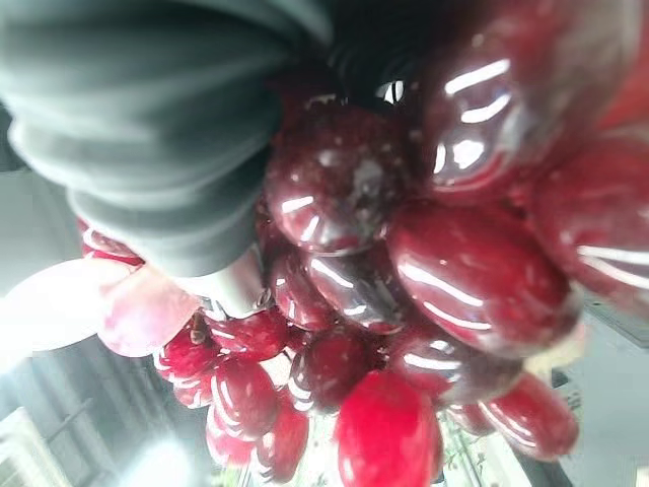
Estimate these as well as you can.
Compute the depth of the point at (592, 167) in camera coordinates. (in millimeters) about 47 millimeters
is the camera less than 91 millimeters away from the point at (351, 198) yes
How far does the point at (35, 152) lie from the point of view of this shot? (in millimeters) about 53 millimeters
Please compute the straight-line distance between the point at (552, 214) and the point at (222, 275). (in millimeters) about 67 millimeters
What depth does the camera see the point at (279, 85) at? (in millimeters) about 64 millimeters
